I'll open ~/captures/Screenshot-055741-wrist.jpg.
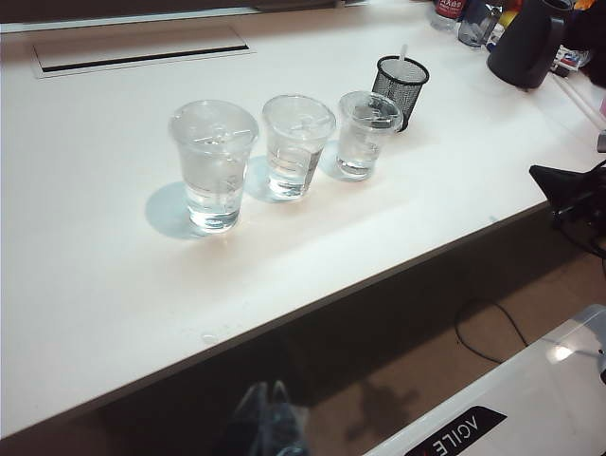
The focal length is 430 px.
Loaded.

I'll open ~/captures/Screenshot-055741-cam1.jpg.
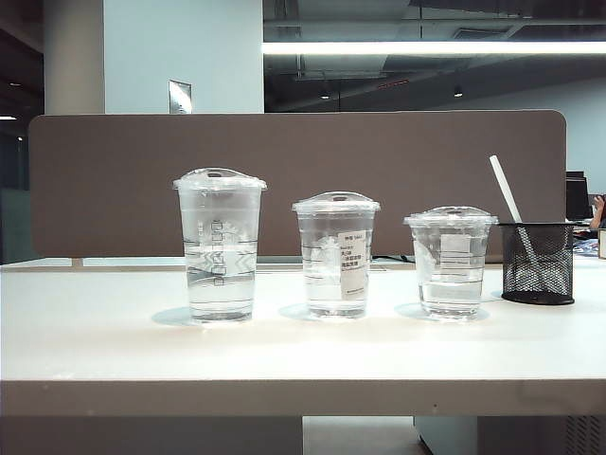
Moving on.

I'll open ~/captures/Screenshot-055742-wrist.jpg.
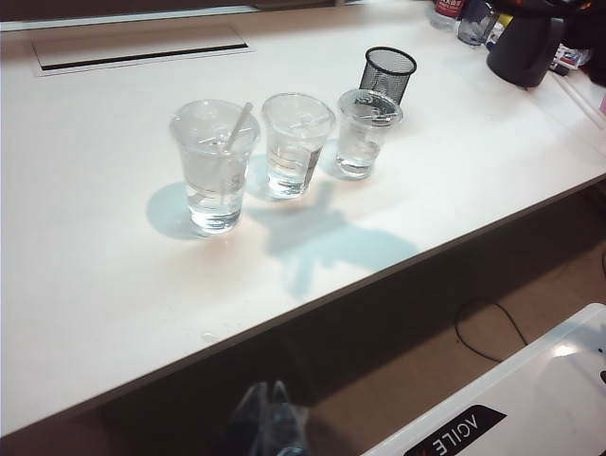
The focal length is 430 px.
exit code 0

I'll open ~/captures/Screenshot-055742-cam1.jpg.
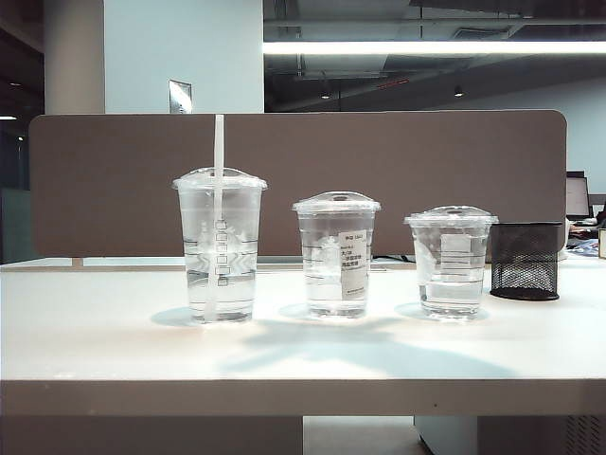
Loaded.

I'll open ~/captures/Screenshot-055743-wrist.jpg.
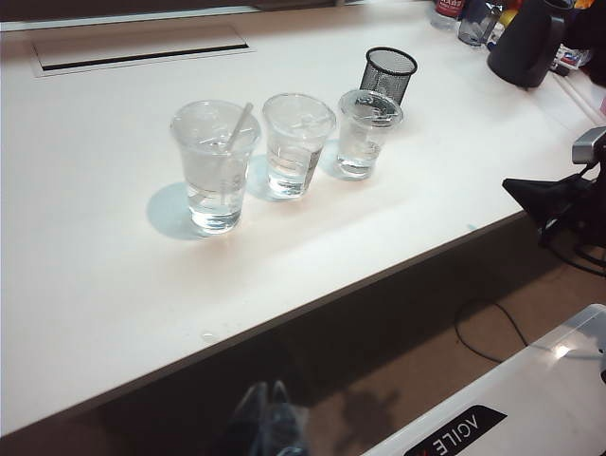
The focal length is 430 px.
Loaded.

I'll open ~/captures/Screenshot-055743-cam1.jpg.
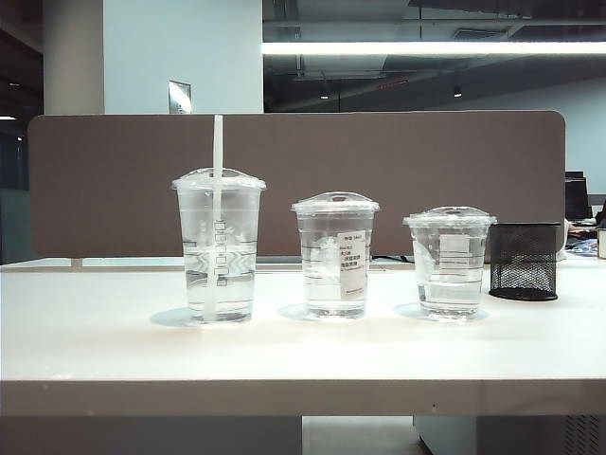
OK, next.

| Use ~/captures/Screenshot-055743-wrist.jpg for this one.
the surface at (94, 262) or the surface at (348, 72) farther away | the surface at (348, 72) |
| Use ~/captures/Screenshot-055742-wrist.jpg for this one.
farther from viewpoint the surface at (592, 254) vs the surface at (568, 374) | the surface at (592, 254) |
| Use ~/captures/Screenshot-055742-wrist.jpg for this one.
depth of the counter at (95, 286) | 49cm |
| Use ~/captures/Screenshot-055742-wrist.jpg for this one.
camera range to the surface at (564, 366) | 53cm |
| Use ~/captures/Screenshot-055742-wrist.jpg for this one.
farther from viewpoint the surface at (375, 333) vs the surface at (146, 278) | the surface at (375, 333) |
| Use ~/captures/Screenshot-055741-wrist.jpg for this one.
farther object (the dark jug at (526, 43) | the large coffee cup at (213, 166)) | the dark jug |
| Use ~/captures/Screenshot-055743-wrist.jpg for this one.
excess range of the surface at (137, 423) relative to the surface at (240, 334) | 52cm |
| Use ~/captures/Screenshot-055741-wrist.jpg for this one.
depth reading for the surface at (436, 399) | 118cm |
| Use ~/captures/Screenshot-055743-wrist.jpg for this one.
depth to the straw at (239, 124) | 49cm |
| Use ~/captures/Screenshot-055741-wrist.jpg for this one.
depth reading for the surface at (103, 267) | 50cm |
